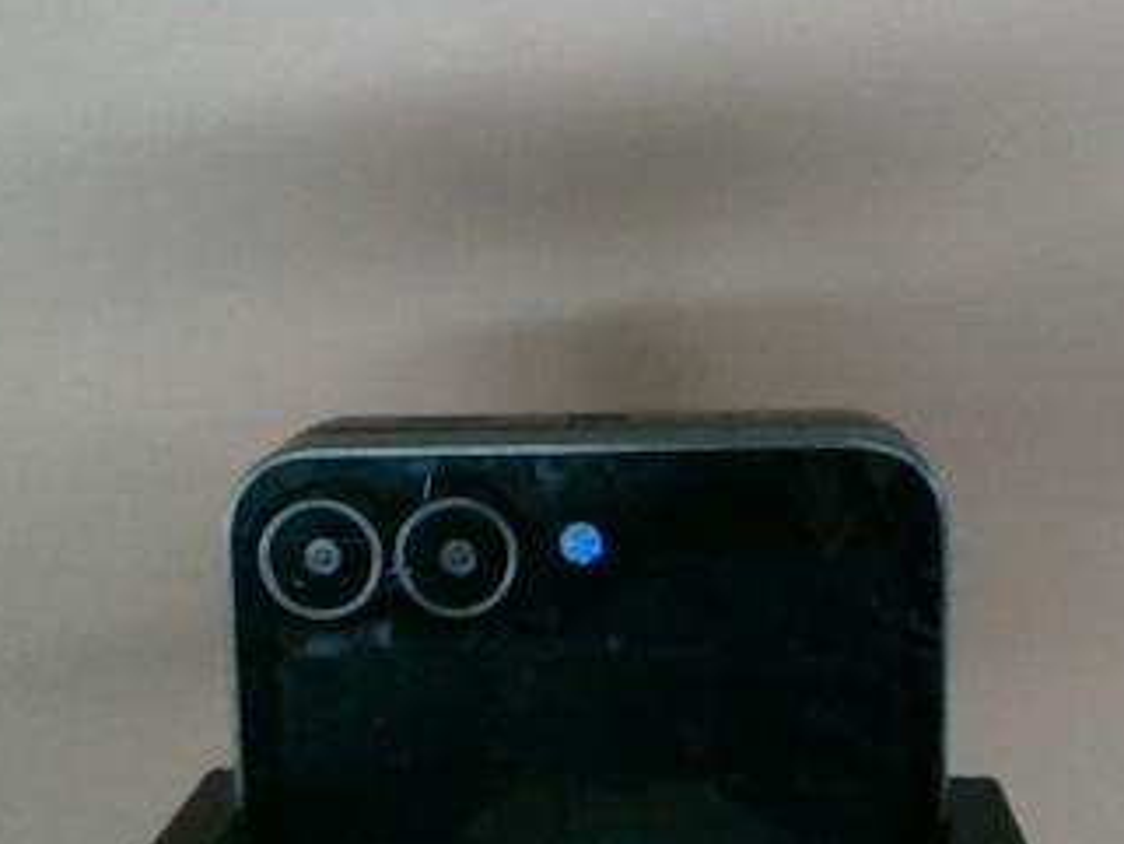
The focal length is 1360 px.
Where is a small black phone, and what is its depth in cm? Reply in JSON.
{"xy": [593, 681], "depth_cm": 13.9}
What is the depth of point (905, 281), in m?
0.25
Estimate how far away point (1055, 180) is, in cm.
25.1
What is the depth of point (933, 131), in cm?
24.7
